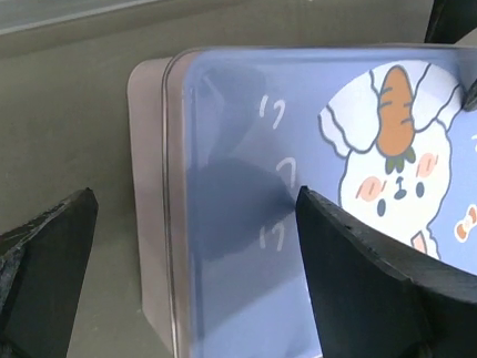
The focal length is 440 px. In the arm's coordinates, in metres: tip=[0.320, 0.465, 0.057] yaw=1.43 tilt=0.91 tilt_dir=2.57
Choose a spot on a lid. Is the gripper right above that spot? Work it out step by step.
Lid: pixel (365, 125)
Where the gripper would land: (195, 198)
Gap right in the picture: about 0.063 m
Gap up in the picture: about 0.025 m
Picture right, in the arm's axes = (cos(yaw), sin(yaw)) = (cos(1.43), sin(1.43)) = (0.140, 0.990)
Picture up, in the arm's axes = (-sin(yaw), cos(yaw)) = (-0.990, 0.140)
Move = gap right * picture right + gap up * picture up = 0.063 * (0.140, 0.990) + 0.025 * (-0.990, 0.140) = (-0.016, 0.066) m
Goal = tip + move = (0.320, 0.465) + (-0.016, 0.066) = (0.304, 0.531) m
Distance to move = sqrt((-0.016)^2 + 0.066^2) = 0.068 m
Lined up (within 0.02 m)? 0.068 >= 0.02, so no
